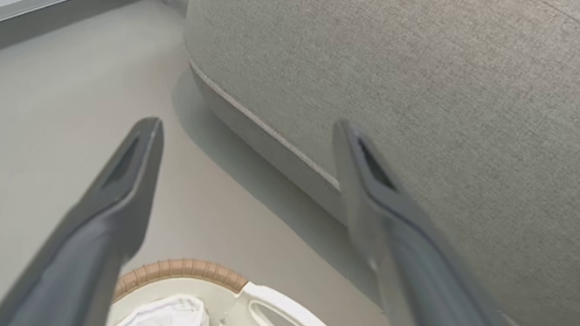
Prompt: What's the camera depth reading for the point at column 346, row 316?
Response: Looks like 0.460 m.

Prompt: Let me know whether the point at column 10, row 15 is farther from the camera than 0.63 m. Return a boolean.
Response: False

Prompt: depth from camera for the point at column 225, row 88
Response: Its depth is about 0.425 m.

